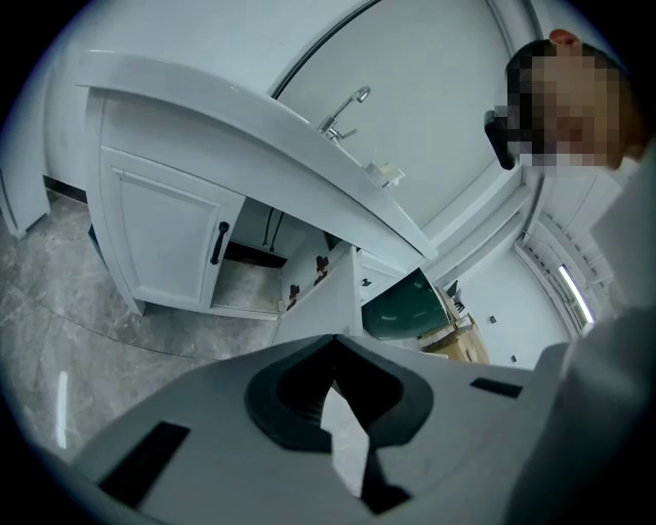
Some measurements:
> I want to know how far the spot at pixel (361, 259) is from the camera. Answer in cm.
42.4 cm
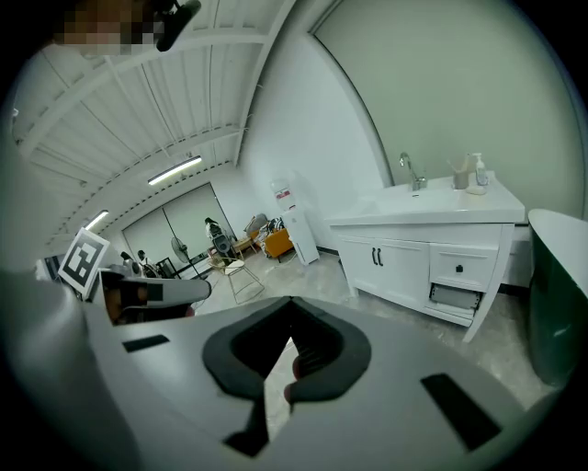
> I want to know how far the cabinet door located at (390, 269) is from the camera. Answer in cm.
70.1 cm
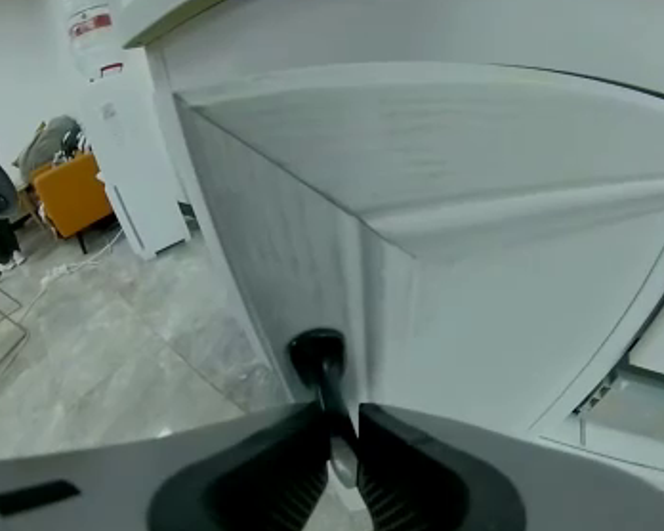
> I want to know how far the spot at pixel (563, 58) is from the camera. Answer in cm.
12.3 cm
